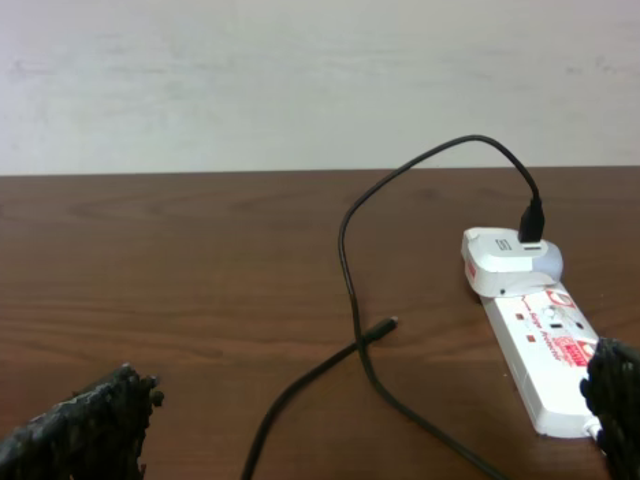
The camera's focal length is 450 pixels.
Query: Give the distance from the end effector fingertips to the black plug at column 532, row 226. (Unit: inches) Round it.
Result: 11 in.
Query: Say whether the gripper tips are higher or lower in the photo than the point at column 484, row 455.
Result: Higher.
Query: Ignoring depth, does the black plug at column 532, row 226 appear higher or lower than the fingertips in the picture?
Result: Higher.
